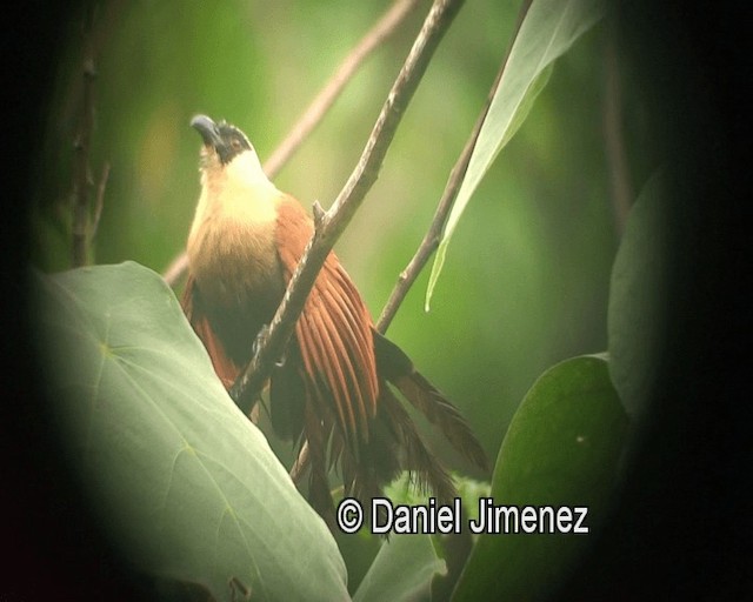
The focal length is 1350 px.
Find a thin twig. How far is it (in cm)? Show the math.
Position in the image: (84, 148)
Edges: (77, 266), (91, 7)
Size in pixels = sqrt((91 - 77)**2 + (266 - 7)**2) = 259 px
Real size ~ 18.1 cm
Depth = focal length * real size / size in pixels = 1350 * 18.1 / 259 = 94.3 cm
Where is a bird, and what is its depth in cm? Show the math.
Position in the image: (322, 341)
Edges: (192, 119), (439, 500)
Size in pixels = sqrt((439 - 192)**2 + (500 - 119)**2) = 454 px
Real size ~ 31.8 cm
Depth = focal length * real size / size in pixels = 1350 * 31.8 / 454 = 94.6 cm
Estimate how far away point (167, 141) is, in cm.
93.7
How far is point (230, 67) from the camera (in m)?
0.935
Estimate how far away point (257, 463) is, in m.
0.875
